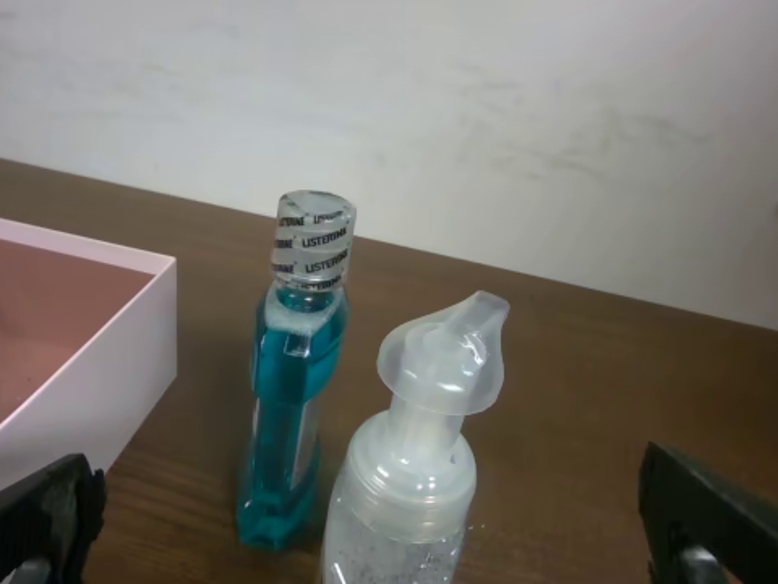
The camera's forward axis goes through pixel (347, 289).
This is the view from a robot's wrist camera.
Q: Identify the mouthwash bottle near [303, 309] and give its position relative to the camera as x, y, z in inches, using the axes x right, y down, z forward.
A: (-0.7, 0.3, 8.4)
